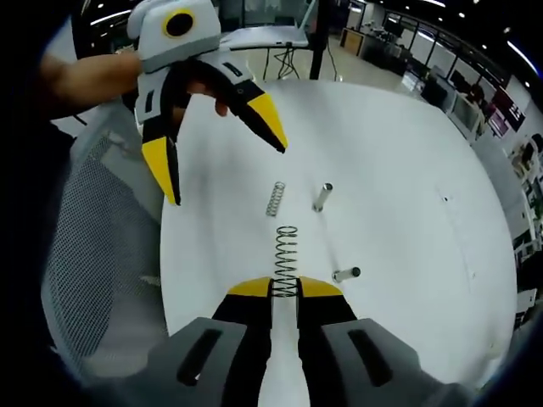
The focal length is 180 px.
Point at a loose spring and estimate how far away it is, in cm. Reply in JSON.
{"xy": [276, 199], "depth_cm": 26.3}
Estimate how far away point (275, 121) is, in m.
0.127
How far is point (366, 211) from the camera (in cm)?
26.7
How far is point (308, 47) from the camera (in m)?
0.337
